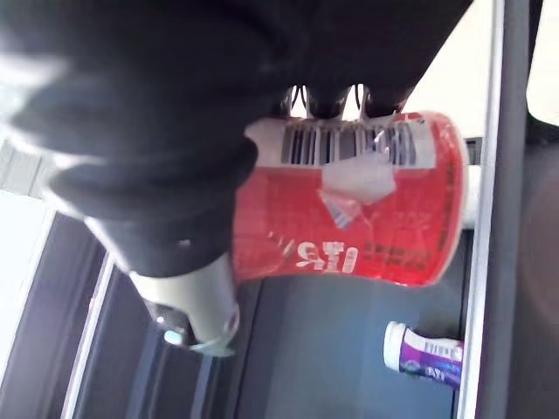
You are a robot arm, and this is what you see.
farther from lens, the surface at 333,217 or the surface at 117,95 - The surface at 333,217.
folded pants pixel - No folded pants visible.
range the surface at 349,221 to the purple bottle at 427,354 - 0.303 m.
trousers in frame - No.
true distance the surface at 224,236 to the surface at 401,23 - 0.066 m.
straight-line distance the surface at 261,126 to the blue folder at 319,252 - No blue folder in view.
